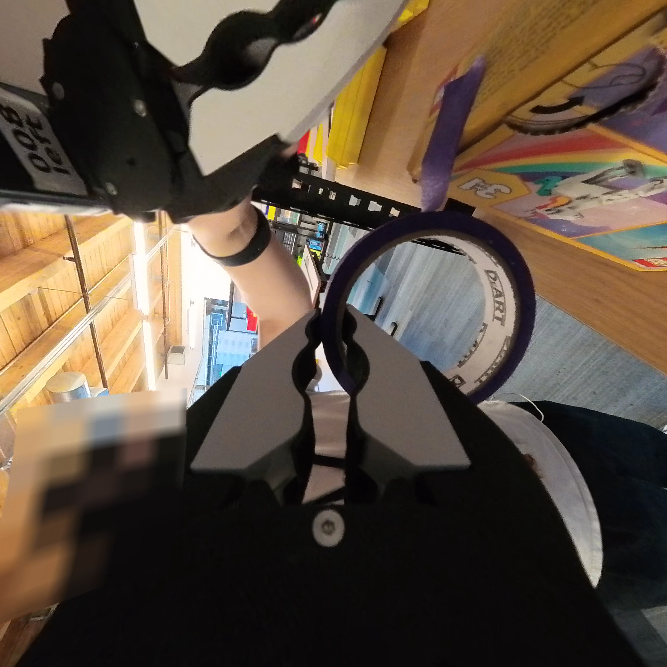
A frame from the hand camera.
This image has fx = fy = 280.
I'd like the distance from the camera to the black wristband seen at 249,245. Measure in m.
0.26

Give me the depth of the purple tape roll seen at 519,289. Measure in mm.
119

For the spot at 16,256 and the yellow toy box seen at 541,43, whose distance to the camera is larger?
spot at 16,256

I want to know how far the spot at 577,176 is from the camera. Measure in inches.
4

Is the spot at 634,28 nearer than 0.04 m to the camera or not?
no

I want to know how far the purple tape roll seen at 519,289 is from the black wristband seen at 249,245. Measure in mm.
222

